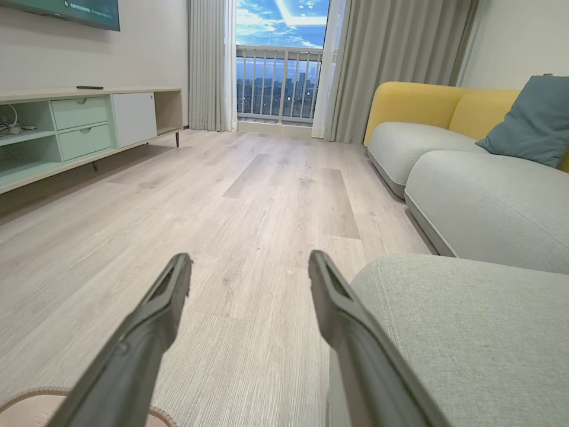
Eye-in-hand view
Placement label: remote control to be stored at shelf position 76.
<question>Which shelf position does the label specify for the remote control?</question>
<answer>The label specifies shelf position 76.</answer>
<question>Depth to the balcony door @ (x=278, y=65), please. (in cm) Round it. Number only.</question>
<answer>354</answer>
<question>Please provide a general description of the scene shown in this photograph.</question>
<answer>The photograph shows a living room with a grey and yellow sofa on the right and a low cabinet beneath a wall-mounted screen on the left. At the far end, curtains frame an opening that looks out past a railing to a cloudy sky and distant buildings. Two dark gripper fingers extend into the view from the bottom edge.</answer>
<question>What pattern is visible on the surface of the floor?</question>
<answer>Wood grain in long planks</answer>
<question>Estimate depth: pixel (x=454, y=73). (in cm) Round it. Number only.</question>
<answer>332</answer>
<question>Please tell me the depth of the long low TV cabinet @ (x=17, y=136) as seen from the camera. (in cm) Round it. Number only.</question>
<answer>108</answer>
